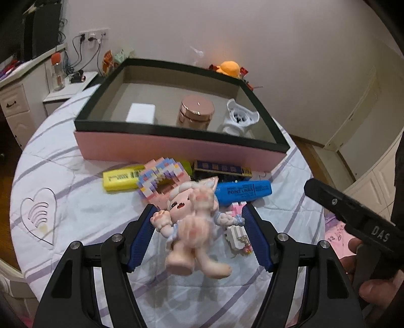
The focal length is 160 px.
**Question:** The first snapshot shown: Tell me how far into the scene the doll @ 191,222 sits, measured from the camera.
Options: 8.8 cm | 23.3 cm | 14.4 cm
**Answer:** 8.8 cm

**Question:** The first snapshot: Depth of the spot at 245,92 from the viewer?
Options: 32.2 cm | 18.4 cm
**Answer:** 32.2 cm

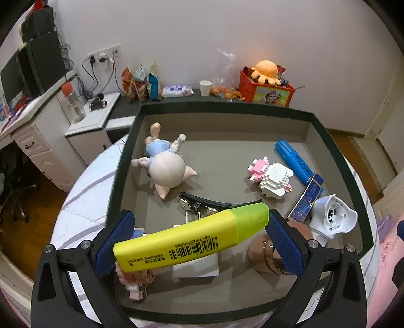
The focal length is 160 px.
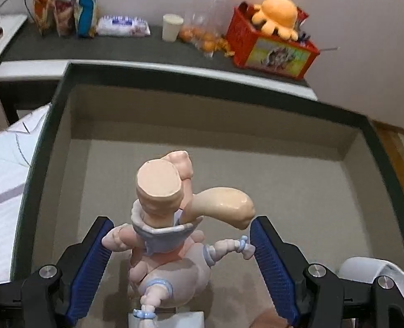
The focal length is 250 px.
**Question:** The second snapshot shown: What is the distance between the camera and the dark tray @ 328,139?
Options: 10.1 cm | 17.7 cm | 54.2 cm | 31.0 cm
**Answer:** 17.7 cm

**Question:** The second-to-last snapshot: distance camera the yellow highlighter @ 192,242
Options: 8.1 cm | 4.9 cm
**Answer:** 8.1 cm

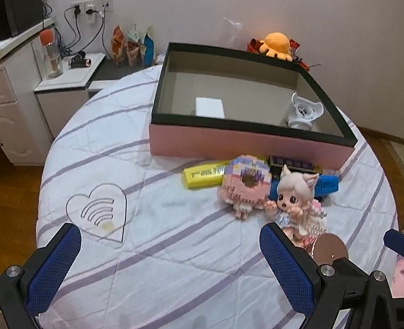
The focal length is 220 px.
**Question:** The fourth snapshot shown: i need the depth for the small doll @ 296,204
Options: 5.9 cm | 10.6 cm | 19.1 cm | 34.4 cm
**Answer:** 19.1 cm

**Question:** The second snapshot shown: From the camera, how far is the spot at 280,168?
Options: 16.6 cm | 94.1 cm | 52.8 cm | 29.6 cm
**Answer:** 16.6 cm

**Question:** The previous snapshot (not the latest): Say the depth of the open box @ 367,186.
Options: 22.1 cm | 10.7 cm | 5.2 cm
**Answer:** 22.1 cm

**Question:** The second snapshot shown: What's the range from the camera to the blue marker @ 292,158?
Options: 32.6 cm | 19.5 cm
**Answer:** 19.5 cm

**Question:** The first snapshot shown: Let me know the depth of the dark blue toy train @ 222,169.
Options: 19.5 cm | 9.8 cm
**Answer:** 19.5 cm

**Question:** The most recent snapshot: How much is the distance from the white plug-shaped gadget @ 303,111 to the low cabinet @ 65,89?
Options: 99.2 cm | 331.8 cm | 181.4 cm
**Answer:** 99.2 cm

